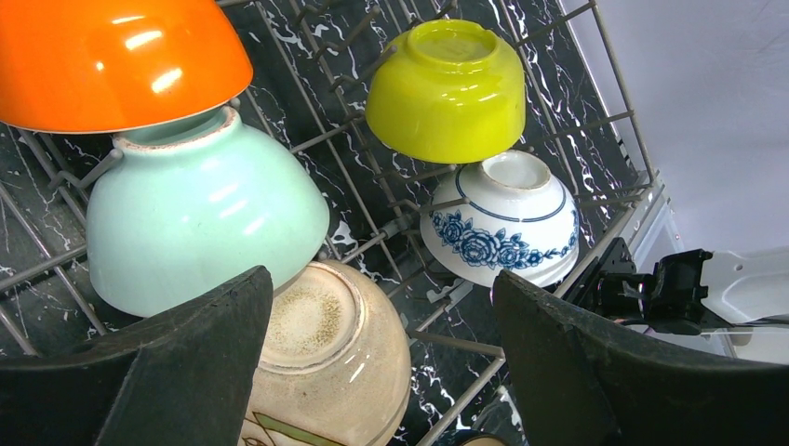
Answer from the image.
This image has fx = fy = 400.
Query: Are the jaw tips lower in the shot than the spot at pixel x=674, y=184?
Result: Yes.
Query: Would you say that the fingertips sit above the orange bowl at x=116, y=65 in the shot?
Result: No.
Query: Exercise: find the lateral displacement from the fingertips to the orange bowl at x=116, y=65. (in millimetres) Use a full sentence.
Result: The off-center distance of the orange bowl at x=116, y=65 from the gripper centerline is 105 millimetres left.
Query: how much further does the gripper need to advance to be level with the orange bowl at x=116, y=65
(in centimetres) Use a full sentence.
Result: The approach-axis offset between the TCP and the orange bowl at x=116, y=65 is 7 centimetres.
